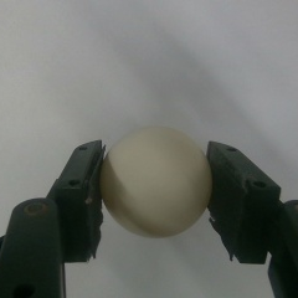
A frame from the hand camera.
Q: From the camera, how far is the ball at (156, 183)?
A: The ball at (156, 183) appears at a camera distance of 88mm.
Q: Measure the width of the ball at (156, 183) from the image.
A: The estimated width of the ball at (156, 183) is 38mm.
